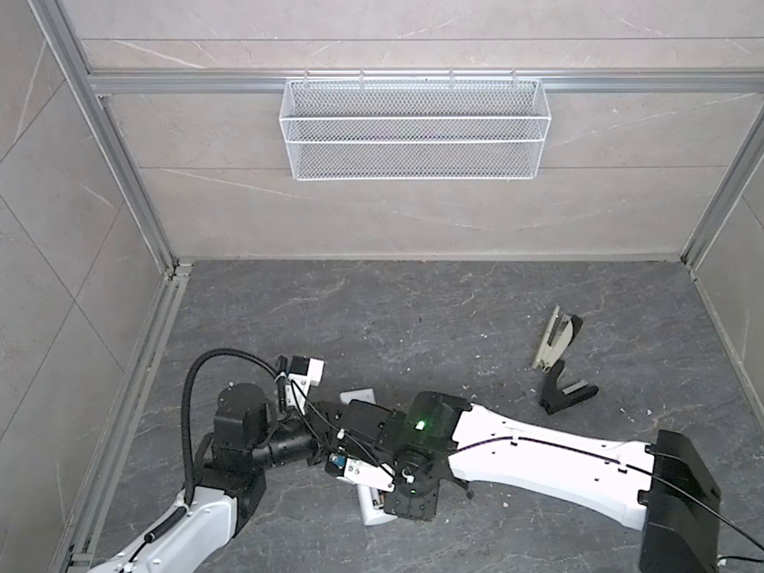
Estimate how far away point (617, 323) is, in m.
1.122
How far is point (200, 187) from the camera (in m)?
1.122
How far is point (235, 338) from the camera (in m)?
1.099
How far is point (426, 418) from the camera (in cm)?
55.6
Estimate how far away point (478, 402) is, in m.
1.005
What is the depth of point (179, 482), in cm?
90.9
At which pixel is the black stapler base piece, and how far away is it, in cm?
(553, 399), 98.7 cm
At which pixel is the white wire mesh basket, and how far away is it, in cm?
(318, 145), 100.3 cm
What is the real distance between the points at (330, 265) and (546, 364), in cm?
51.2
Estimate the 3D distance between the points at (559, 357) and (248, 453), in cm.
61.7
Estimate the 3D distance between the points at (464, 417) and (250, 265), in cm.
82.2
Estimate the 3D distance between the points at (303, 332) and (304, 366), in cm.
32.8
